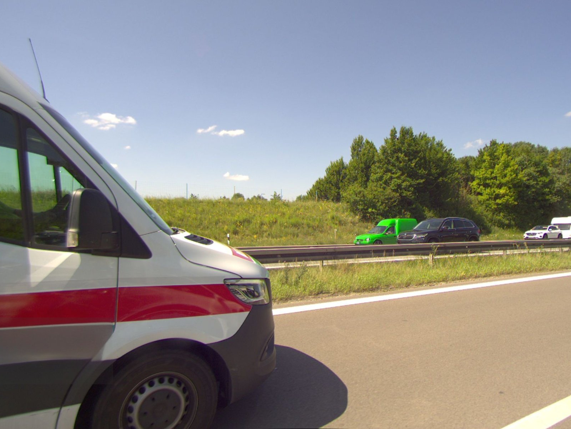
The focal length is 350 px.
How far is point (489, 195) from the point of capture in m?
50.9

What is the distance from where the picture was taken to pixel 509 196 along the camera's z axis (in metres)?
47.3

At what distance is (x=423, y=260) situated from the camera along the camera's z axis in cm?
1040

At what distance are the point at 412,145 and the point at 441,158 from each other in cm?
533

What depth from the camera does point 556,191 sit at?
170ft

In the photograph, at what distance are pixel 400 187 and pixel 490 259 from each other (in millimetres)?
30872

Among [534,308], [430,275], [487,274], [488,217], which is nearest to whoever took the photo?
[534,308]

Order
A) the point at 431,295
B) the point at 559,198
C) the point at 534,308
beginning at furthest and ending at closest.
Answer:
the point at 559,198
the point at 431,295
the point at 534,308

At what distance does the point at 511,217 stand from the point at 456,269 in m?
49.7

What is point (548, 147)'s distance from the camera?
61.8 m

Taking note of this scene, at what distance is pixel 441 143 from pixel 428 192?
613cm

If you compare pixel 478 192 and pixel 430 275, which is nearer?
pixel 430 275

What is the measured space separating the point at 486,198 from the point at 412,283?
161 feet

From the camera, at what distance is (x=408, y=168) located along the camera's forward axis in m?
41.6

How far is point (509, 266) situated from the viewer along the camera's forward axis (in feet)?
32.2

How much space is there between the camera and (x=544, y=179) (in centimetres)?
5270

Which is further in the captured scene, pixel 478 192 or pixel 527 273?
pixel 478 192

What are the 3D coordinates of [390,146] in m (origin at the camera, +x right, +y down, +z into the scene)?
(13.92, -8.19, 42.90)

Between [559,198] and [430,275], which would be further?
[559,198]

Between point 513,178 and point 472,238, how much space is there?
1771 inches

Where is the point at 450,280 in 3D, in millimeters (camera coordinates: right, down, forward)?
(4105, 1514, 8080)

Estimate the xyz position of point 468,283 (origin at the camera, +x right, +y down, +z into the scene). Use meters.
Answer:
(4.31, 1.51, 7.68)

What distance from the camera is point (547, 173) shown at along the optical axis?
51.6 meters
